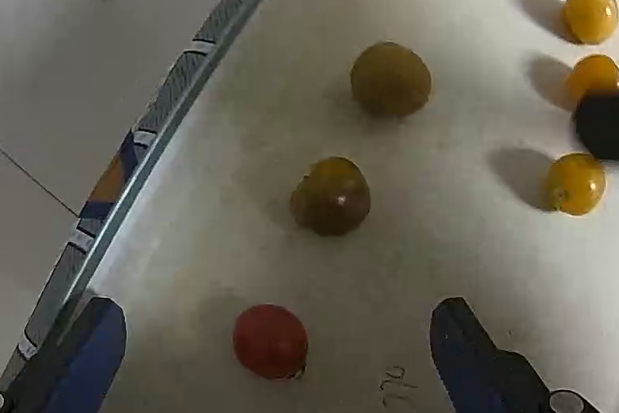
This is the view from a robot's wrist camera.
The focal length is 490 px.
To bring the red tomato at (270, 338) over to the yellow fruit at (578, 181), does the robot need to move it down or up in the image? up
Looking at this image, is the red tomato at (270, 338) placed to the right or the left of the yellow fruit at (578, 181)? left
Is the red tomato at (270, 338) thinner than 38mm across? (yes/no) Yes.
